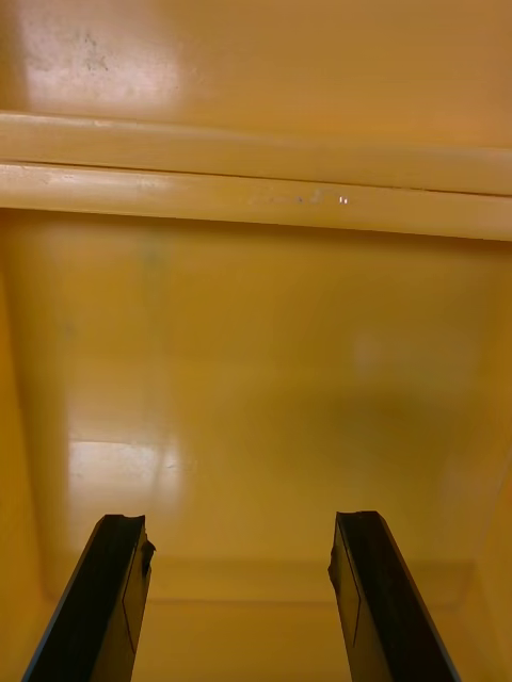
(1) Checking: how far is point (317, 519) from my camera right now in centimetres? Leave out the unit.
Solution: 27
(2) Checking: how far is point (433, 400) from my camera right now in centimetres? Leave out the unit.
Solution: 25
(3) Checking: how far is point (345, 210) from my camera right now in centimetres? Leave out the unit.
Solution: 15
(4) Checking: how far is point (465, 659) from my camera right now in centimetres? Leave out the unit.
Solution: 28
